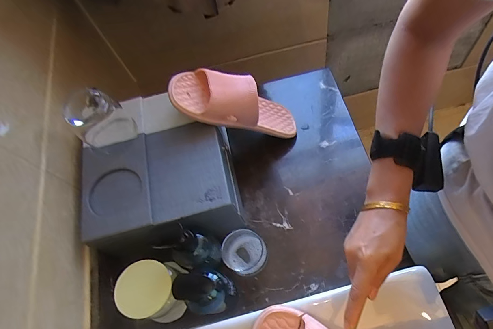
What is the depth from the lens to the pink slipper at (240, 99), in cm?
54.3
